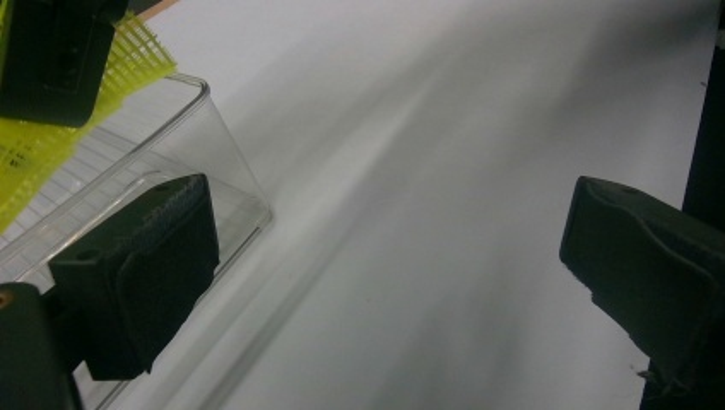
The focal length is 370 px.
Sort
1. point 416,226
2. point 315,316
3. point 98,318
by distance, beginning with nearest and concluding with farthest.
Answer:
point 98,318 < point 315,316 < point 416,226

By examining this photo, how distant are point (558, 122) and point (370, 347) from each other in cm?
15.9

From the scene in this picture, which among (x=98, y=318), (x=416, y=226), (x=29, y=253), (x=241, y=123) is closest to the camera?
(x=98, y=318)

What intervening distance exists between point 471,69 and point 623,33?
10.6 centimetres

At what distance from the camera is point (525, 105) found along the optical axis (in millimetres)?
219

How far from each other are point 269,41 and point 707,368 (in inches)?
13.69

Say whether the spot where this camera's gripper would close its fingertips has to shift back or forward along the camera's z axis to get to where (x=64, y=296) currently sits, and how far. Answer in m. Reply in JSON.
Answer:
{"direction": "back", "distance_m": 0.054}

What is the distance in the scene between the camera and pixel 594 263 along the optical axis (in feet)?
0.263

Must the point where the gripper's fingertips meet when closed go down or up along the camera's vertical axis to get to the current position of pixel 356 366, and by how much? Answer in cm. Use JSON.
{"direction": "down", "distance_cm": 5.5}

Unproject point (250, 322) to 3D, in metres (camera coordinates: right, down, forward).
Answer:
(-0.048, 0.051, 0.160)

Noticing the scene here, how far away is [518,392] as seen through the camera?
12.5 cm

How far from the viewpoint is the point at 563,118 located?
20.6 cm

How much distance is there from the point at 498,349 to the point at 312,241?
94 mm

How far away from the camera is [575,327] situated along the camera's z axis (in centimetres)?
13.5

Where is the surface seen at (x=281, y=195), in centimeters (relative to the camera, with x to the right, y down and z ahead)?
(-4.4, -0.5, 20.5)

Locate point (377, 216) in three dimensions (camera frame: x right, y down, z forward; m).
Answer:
(0.008, 0.006, 0.184)

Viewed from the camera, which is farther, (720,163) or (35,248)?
(720,163)

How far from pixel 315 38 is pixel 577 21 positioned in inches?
8.00

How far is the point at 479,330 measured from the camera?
14.0 centimetres

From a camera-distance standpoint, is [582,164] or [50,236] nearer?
[50,236]

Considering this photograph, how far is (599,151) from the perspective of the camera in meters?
0.186

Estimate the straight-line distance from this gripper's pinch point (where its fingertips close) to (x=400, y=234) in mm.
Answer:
64

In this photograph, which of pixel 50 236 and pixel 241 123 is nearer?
pixel 50 236

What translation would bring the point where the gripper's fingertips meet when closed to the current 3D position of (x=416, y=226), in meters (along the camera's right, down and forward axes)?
(0.016, 0.004, 0.064)

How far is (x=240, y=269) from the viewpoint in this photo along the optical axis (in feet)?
0.586

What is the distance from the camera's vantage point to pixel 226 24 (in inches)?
14.60

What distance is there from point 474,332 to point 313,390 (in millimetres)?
64
